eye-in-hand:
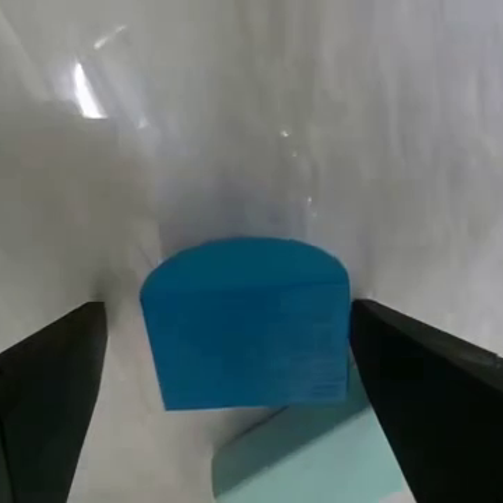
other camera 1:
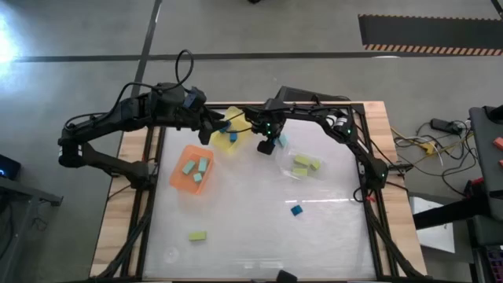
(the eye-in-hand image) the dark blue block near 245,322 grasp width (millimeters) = 41
